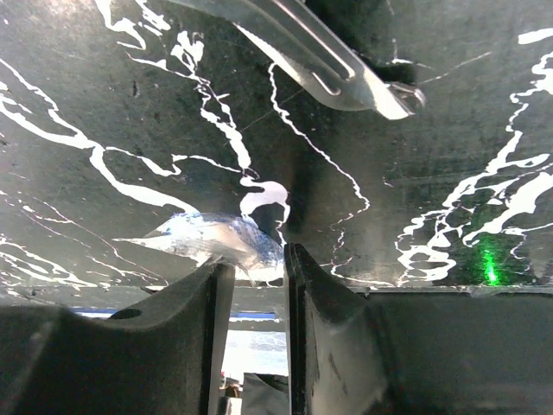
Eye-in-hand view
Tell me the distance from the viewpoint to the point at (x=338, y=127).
Somewhere near 9.2 cm.
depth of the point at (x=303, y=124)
Its depth is about 9.2 cm.
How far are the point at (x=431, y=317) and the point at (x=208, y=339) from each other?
Close to 6.6 cm.
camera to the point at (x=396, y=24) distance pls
The depth is 6.7 cm.
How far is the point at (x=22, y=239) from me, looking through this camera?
18.2 cm, roughly.
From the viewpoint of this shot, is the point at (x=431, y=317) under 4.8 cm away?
Yes
